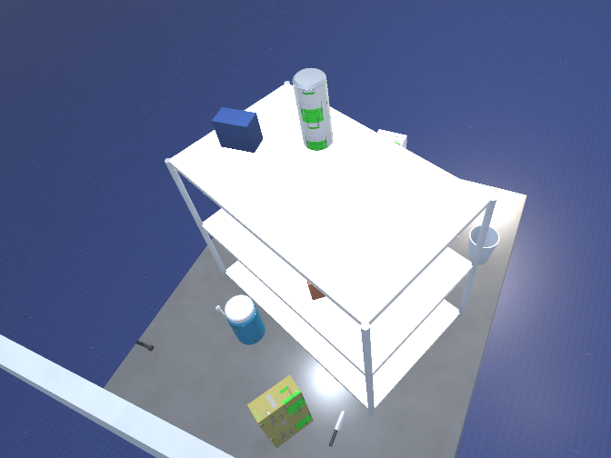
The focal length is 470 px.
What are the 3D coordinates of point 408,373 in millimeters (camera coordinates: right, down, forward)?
(209, 292, 936)

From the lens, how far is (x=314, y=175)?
77.6 centimetres

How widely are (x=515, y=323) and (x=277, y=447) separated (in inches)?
41.84

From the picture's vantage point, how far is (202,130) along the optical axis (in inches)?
97.16

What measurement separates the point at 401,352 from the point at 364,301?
0.386 meters

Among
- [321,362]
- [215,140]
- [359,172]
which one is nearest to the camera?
[359,172]

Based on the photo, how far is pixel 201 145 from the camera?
860 mm

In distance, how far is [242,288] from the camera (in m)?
1.101

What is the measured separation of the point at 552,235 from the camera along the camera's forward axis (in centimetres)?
179.0

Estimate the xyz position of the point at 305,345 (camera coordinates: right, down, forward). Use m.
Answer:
(-0.001, 0.248, 0.992)

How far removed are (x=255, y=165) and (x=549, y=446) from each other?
123.2 centimetres

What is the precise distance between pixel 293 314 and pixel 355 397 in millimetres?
224

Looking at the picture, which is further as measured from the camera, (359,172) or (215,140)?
(215,140)

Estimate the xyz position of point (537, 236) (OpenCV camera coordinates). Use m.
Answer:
(0.914, 0.031, 1.796)

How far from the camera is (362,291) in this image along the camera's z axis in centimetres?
63.1

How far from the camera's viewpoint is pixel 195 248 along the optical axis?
6.530 feet

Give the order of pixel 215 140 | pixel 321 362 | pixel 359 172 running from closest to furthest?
pixel 359 172 → pixel 215 140 → pixel 321 362

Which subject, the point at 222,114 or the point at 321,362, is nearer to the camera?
the point at 222,114

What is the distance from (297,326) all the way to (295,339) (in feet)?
0.097

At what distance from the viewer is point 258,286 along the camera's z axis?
3.602 ft

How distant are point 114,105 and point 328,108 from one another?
230.2 cm

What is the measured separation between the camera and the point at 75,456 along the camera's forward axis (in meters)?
1.534

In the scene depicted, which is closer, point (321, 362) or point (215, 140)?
point (215, 140)
